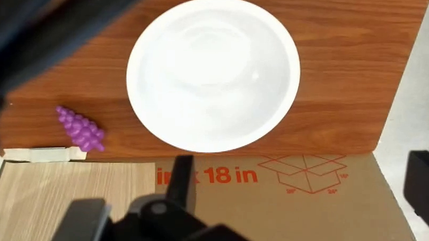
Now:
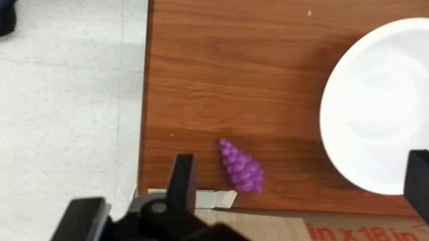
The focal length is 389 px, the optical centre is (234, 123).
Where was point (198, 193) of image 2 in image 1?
[48, 150]
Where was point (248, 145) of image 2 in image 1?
[88, 108]
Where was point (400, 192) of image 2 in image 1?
[220, 150]
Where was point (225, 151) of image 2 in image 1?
[61, 118]
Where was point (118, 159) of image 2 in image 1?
hidden
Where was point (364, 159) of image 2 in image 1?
[193, 119]
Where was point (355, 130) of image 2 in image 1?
[188, 90]
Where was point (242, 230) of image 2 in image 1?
[95, 180]
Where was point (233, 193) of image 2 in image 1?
[85, 147]
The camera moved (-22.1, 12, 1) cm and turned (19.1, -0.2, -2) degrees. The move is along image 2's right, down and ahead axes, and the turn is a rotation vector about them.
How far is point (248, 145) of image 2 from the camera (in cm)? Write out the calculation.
Match in image 1: (88, 108)
Lens distortion: small
With the camera's turn undone = (88, 108) rotated by (-19.1, 0.2, 2) degrees = (82, 236)
Parallax in x = 82 - 248 = -166 px
Pixels from centre = 82 - 234 = -152 px
Depth = (focal length * move right - pixels from centre * move ahead) / parallax = (389 * (-22.1) - (-152) * 1) / (-166) = (-8596.9 - (-152)) / (-166) = -8444.9 / (-166) = 50.9 cm
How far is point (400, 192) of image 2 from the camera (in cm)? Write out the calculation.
Match in image 1: (220, 150)
Lens distortion: small
With the camera's turn undone = (220, 150) rotated by (-19.1, 0.2, 2) degrees = (217, 288)
Parallax in x = 217 - 400 = -183 px
Pixels from centre = 217 - 234 = -17 px
Depth = (focal length * move right - pixels from centre * move ahead) / parallax = (389 * (-22.1) - (-17) * 1) / (-183) = (-8596.9 - (-17)) / (-183) = -8579.9 / (-183) = 46.9 cm
